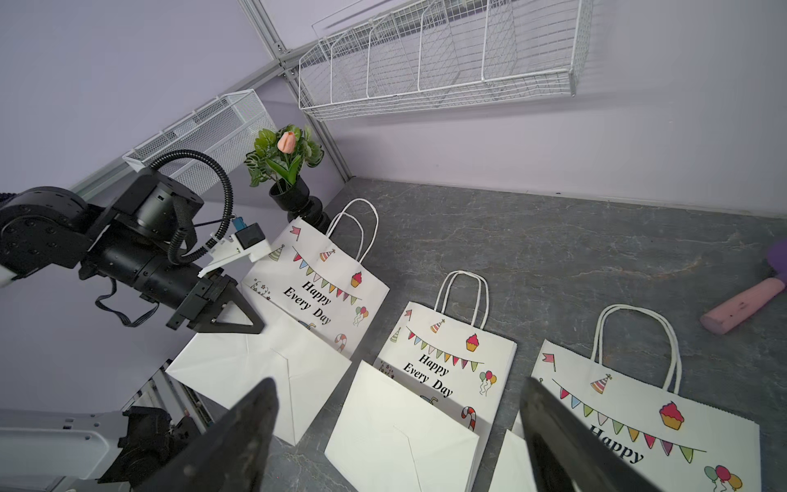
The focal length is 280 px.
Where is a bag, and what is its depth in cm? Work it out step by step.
Location: (307, 277)
Edge pixels: (285, 228), (384, 298)
Size in pixels = sqrt((384 - 285)^2 + (298 - 228)^2) = 121 px
Real size ≈ 19.4 cm
Distance = focal length * real size / size in pixels = 280 * 19.4 / 121 = 44.9 cm
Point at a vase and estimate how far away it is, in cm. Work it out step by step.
Location: (301, 206)
Edge pixels: (287, 218), (314, 196)
Size in pixels = sqrt((314 - 287)^2 + (218 - 196)^2) = 35 px
Real size ≈ 9.0 cm
Distance = focal length * real size / size in pixels = 280 * 9.0 / 35 = 72.0 cm
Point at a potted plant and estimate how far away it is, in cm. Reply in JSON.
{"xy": [288, 147], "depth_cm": 61.2}
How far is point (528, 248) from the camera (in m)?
0.544
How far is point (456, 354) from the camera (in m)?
0.455
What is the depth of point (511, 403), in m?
0.389
